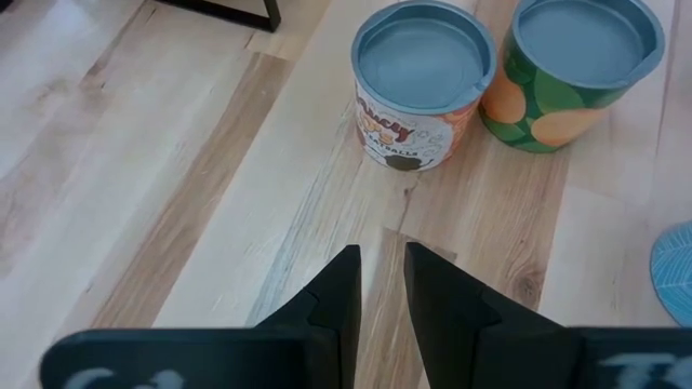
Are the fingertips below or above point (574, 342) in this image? Above
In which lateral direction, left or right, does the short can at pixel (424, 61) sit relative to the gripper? Right
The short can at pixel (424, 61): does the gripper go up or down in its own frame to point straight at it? Up
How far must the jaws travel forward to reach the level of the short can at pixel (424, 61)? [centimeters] 8.0 cm
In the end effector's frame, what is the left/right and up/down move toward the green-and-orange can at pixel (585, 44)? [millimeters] 101 mm right, 68 mm up
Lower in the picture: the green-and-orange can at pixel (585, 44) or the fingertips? The fingertips
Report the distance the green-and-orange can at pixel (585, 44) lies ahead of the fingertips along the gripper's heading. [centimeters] 8.2 cm
